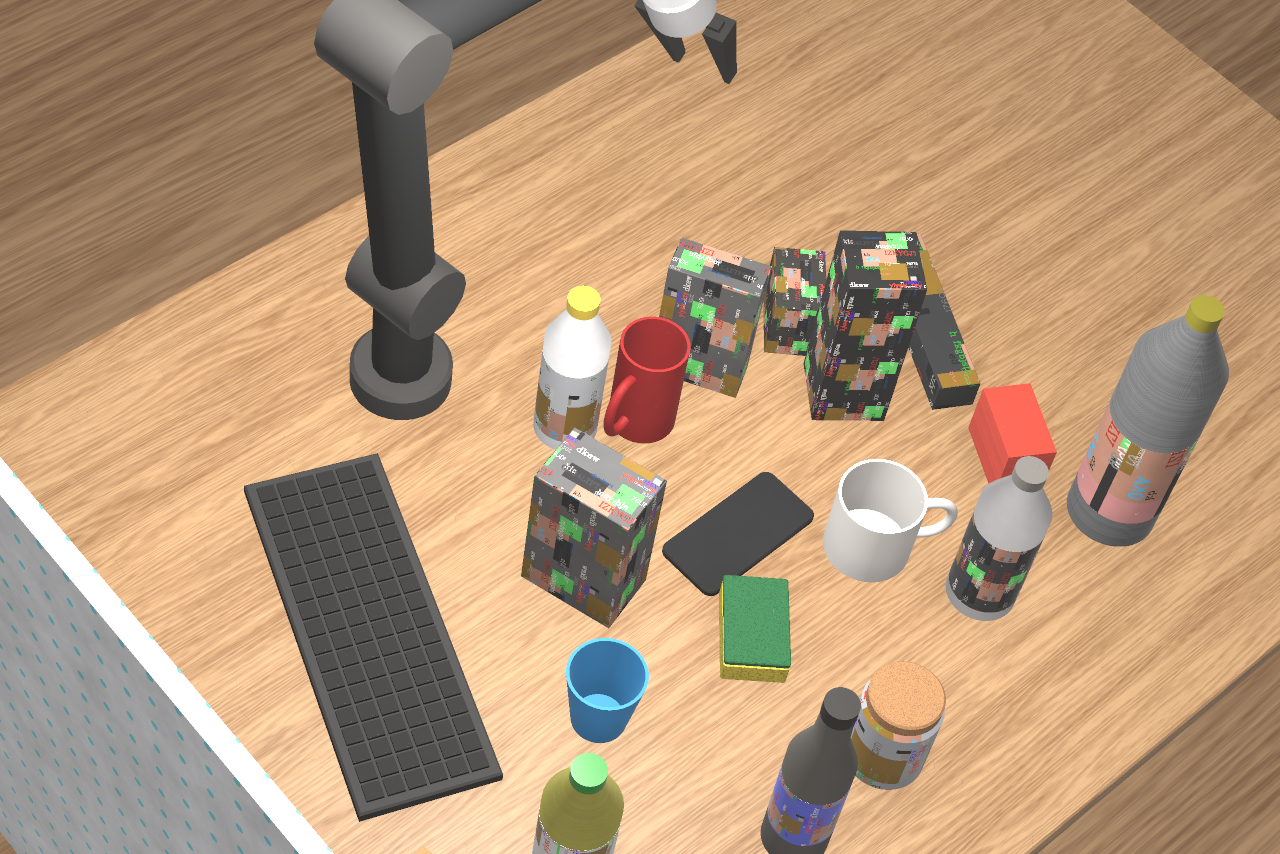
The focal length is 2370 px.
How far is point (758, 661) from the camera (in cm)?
212.6
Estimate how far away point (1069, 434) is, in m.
2.362
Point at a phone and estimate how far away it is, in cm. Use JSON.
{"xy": [738, 533], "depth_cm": 223.6}
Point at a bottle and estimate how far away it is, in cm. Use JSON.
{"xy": [1150, 427], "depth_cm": 213.9}
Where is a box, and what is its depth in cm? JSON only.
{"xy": [792, 299], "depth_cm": 232.9}
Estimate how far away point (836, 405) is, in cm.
231.8
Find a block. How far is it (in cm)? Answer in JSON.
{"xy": [1009, 430], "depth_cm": 227.4}
